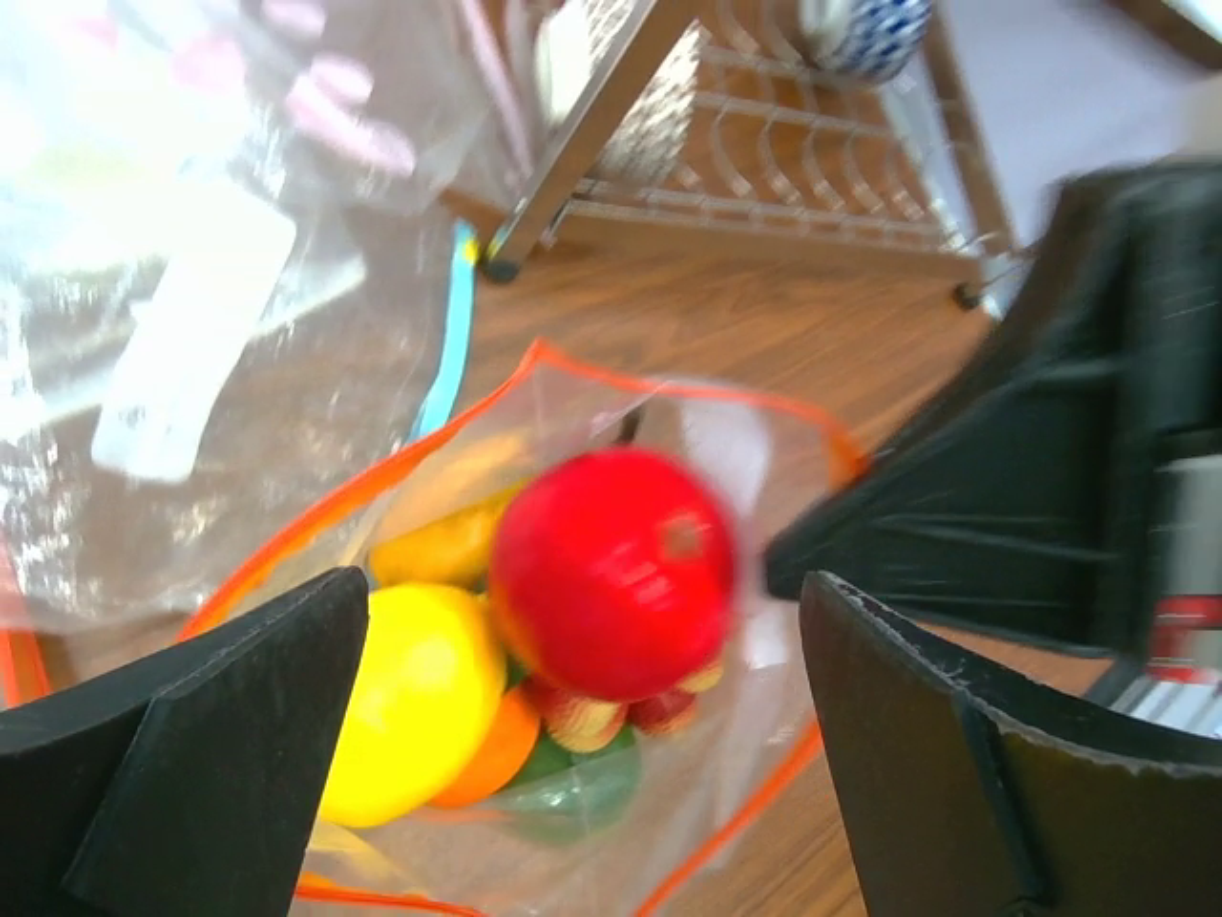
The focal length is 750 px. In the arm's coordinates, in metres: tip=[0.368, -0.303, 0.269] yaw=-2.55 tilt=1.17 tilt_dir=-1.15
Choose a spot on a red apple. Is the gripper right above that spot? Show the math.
Red apple: at (611, 575)
Going straight down, the gripper lands at: (471, 624)
Gap right in the picture: about 0.026 m
Gap up in the picture: about 0.010 m
Picture right, in the arm's axes = (cos(yaw), sin(yaw)) = (cos(-2.55), sin(-2.55)) = (-0.830, -0.558)
Picture up, in the arm's axes = (-sin(yaw), cos(yaw)) = (0.558, -0.830)
Move = gap right * picture right + gap up * picture up = 0.026 * (-0.830, -0.558) + 0.010 * (0.558, -0.830) = (-0.016, -0.023) m
Goal = tip + move = (0.368, -0.303) + (-0.016, -0.023) = (0.352, -0.326) m
Length of the move = sqrt((-0.016)^2 + (-0.023)^2) = 0.028 m
Lined up (within 0.02 m)? 0.028 >= 0.02, so no
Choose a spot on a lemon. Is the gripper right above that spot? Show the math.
Lemon: at (405, 702)
Going straight down, the gripper lands at: (471, 624)
Gap right in the picture: about -0.019 m
Gap up in the picture: about -0.023 m
Picture right, in the arm's axes = (cos(yaw), sin(yaw)) = (cos(-2.55), sin(-2.55)) = (-0.830, -0.558)
Picture up, in the arm's axes = (-sin(yaw), cos(yaw)) = (0.558, -0.830)
Move = gap right * picture right + gap up * picture up = -0.019 * (-0.830, -0.558) + (-0.023) * (0.558, -0.830) = (0.003, 0.030) m
Goal = tip + move = (0.368, -0.303) + (0.003, 0.030) = (0.371, -0.273) m
Length of the move = sqrt(0.003^2 + 0.030^2) = 0.030 m
Lined up (within 0.02 m)? 0.030 >= 0.02, so no
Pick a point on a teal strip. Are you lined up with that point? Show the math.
Teal strip: at (453, 325)
Going straight down, the gripper lands at: (471, 624)
Gap right in the picture: about 0.008 m (as if seen from straight overhead; perspective puts the point's pixel left of the landing spot)
Gap up in the picture: about 0.167 m
Picture right, in the arm's axes = (cos(yaw), sin(yaw)) = (cos(-2.55), sin(-2.55)) = (-0.830, -0.558)
Picture up, in the arm's axes = (-sin(yaw), cos(yaw)) = (0.558, -0.830)
Move = gap right * picture right + gap up * picture up = 0.008 * (-0.830, -0.558) + 0.167 * (0.558, -0.830) = (0.087, -0.143) m
Goal = tip + move = (0.368, -0.303) + (0.087, -0.143) = (0.455, -0.446) m
Length of the move = sqrt(0.087^2 + (-0.143)^2) = 0.167 m
Lined up (within 0.02 m)? 0.167 >= 0.02, so no
